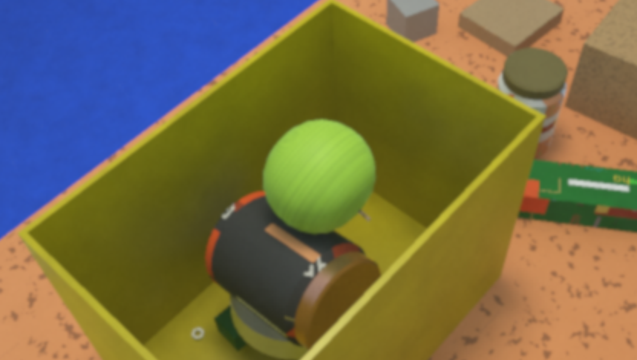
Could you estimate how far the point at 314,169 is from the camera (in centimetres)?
50.5

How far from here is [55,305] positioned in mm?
697

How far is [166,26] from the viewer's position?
2263mm

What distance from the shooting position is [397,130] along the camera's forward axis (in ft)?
2.141

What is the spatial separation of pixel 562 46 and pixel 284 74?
1.364 ft

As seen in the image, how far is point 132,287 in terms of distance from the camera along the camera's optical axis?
603 millimetres

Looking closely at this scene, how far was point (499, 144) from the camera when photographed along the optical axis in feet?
1.855

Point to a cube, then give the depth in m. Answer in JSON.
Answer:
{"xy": [412, 13], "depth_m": 0.853}

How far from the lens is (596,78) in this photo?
76.0cm

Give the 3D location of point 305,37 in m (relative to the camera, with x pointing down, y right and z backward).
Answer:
(-0.114, -0.011, -0.600)

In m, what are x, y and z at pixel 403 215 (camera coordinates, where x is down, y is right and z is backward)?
(0.034, 0.083, -0.735)

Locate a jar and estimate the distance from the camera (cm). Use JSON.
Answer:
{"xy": [287, 270], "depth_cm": 53.6}

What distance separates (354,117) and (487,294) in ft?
0.663

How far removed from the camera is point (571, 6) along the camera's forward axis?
2.991 feet

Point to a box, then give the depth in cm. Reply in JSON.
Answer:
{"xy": [510, 17], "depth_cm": 87.2}
